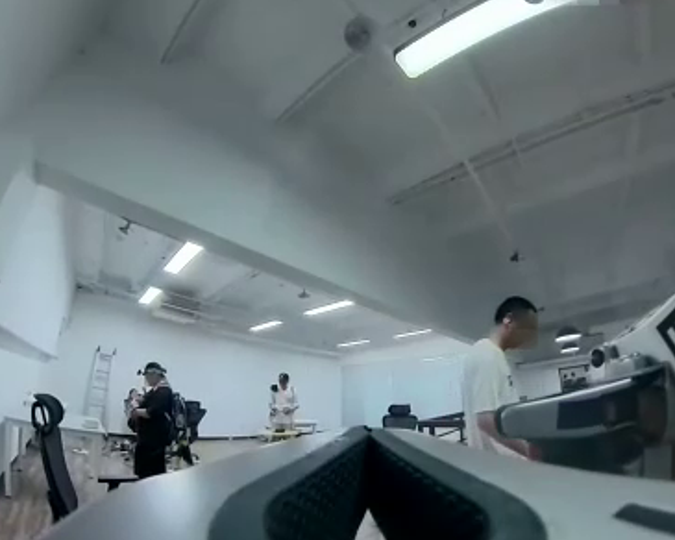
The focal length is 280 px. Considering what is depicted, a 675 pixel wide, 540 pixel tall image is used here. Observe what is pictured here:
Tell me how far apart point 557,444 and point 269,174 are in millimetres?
2222

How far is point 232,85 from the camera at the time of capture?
1.961m

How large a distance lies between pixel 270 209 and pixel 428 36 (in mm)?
1484

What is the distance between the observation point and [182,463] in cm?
381.8

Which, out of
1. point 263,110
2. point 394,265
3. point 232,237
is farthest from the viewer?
point 394,265

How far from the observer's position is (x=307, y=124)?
2.437 m

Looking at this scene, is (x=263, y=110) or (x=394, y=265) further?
(x=394, y=265)

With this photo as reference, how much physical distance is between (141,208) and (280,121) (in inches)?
52.84

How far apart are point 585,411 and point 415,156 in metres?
2.923

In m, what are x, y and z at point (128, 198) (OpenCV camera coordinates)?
(-1.114, -0.390, 1.312)

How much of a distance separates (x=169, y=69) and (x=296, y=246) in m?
1.596

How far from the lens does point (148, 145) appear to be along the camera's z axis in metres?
1.442

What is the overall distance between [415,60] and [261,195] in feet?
4.350

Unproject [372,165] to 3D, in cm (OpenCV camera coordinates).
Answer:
(35.9, -111.0, 285.9)

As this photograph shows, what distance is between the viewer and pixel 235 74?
6.181ft

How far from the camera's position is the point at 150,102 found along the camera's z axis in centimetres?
148.3

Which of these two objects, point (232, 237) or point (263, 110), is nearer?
point (232, 237)

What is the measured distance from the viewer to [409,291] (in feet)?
10.251

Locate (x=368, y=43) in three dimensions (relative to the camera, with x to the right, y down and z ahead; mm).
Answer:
(143, -1213, 1272)

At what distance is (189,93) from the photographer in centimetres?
169.5

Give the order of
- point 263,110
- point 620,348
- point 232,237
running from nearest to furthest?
point 620,348 < point 232,237 < point 263,110

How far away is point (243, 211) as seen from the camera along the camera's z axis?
183.6 centimetres
